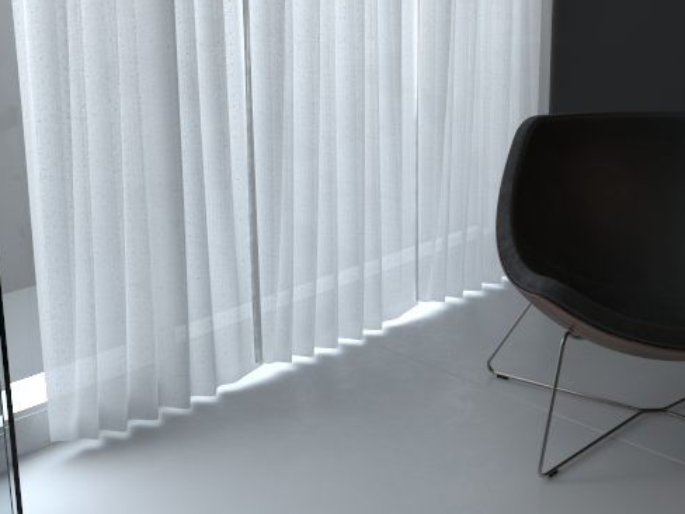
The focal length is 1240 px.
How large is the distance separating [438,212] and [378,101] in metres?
0.47

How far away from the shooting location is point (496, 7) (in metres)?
3.65

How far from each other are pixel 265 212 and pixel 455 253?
0.79m

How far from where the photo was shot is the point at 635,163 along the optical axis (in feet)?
10.5

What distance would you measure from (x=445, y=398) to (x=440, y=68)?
37.4 inches

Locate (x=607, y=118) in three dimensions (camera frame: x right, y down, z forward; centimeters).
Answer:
(69, -36, 319)

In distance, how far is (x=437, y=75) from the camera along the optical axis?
138 inches

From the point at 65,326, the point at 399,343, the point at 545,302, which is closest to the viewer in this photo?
the point at 545,302

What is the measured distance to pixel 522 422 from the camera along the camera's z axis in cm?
305

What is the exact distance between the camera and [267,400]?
3195mm

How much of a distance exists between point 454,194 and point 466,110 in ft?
0.86

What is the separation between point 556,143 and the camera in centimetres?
315

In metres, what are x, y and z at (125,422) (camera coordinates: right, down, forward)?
(-0.51, 0.39, 3.02)

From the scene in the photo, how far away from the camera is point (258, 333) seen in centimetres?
329

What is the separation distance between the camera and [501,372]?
129 inches

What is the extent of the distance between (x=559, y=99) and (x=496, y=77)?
298mm

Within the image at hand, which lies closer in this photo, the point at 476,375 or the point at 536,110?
the point at 476,375

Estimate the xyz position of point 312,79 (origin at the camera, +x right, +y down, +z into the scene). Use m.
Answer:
(-0.08, -0.46, 3.18)

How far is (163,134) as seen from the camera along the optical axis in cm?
292

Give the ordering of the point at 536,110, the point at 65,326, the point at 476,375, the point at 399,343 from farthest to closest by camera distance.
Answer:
the point at 536,110 → the point at 399,343 → the point at 476,375 → the point at 65,326

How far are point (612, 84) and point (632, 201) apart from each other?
0.68 m

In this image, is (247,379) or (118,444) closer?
(118,444)

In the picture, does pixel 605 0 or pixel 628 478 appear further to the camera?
pixel 605 0
